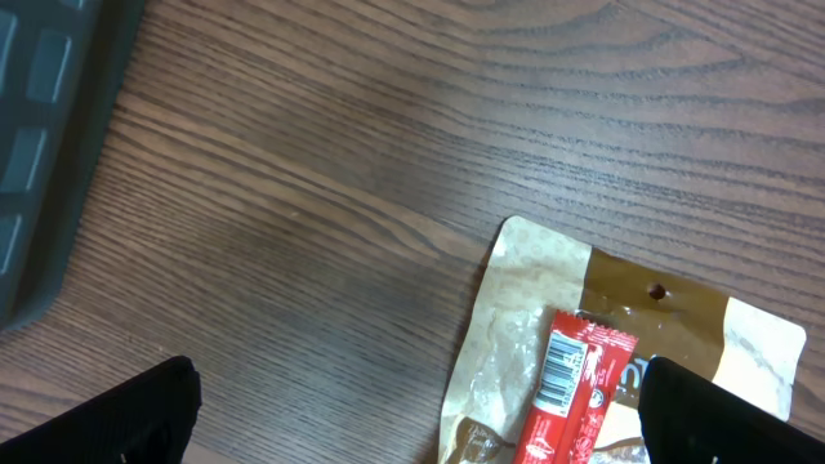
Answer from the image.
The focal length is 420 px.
**Question:** Which of the red packet @ (x=588, y=348) or the brown snack pouch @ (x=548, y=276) has the larger y coordinate if y increases upward in the image?
**Answer:** the brown snack pouch

**Question:** If this photo were rotated a quarter turn clockwise, which part would the brown snack pouch end up in, bottom or top?
**Answer:** bottom

